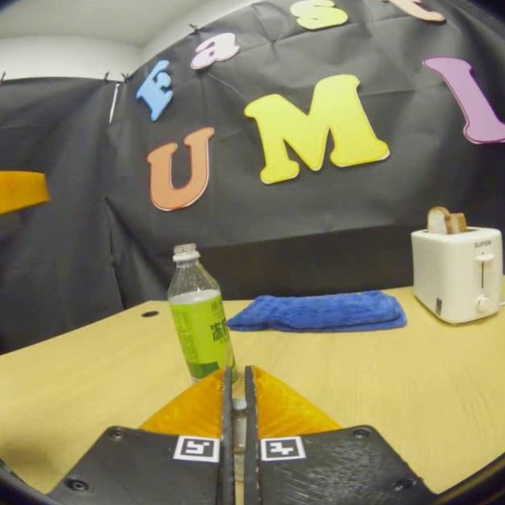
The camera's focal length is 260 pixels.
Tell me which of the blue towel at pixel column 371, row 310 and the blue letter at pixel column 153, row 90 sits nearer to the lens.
The blue towel.
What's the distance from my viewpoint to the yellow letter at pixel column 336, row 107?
Around 54.1 centimeters.
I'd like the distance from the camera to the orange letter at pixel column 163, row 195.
Around 87.6 centimeters.
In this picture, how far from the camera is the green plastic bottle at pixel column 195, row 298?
Around 26.0 centimeters.
